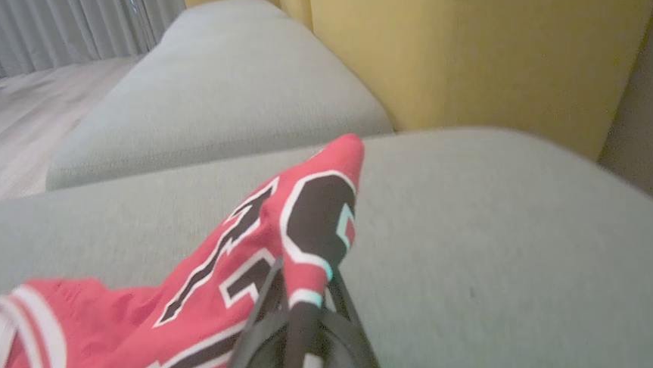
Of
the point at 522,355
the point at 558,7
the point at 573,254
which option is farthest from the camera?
the point at 558,7

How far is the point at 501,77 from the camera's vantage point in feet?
1.68

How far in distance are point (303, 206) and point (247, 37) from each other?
1.13m

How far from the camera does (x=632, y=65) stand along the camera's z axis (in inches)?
20.56

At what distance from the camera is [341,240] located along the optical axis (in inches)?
3.57

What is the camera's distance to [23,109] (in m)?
2.14

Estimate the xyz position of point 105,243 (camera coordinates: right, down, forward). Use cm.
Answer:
(-17.6, 4.7, 28.2)

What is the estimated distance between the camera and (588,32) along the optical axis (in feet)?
1.62

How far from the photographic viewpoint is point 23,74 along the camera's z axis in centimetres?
304.7

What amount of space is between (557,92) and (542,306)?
0.41 meters

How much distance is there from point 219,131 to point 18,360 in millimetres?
429

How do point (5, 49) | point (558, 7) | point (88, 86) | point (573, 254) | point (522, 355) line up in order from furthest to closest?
point (5, 49)
point (88, 86)
point (558, 7)
point (573, 254)
point (522, 355)

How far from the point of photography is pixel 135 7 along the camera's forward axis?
313.0 cm

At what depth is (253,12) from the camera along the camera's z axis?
167.8 centimetres

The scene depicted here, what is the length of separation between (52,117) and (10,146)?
35.0 centimetres

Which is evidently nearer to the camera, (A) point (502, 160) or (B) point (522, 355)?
(B) point (522, 355)

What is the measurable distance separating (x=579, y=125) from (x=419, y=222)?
405 mm

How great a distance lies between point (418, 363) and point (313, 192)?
0.13 meters

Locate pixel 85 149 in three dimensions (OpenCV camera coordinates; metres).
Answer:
(-0.376, -0.055, 0.568)

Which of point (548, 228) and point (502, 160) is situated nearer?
point (548, 228)

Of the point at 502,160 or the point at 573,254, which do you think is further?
the point at 502,160

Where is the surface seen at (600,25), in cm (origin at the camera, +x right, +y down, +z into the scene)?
(33.0, -19.0, 49.1)

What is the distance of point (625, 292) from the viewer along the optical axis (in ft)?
0.73
